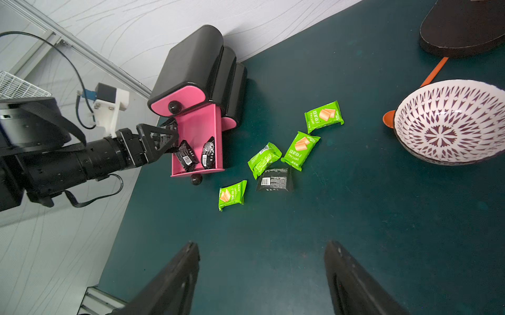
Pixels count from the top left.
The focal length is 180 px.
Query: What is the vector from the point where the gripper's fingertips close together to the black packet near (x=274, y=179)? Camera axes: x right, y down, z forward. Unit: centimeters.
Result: (3.6, 0.0, 27.4)
